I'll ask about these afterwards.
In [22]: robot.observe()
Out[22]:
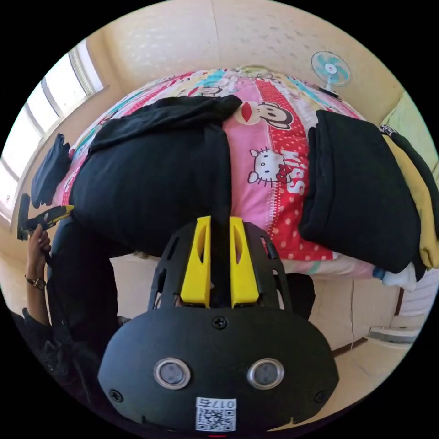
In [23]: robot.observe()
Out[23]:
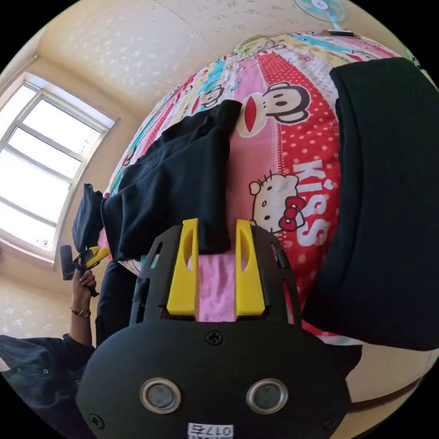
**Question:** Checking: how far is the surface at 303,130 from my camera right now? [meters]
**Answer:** 0.188

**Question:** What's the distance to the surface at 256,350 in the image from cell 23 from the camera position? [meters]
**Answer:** 0.038

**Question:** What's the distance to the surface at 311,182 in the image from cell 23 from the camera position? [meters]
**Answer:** 0.150

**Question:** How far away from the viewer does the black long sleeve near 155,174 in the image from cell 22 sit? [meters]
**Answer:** 0.203

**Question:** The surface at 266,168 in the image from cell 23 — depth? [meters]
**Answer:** 0.193

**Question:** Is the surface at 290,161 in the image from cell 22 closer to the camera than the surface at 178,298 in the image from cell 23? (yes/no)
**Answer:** No

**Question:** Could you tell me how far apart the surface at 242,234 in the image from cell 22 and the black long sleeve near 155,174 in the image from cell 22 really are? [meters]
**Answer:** 0.196

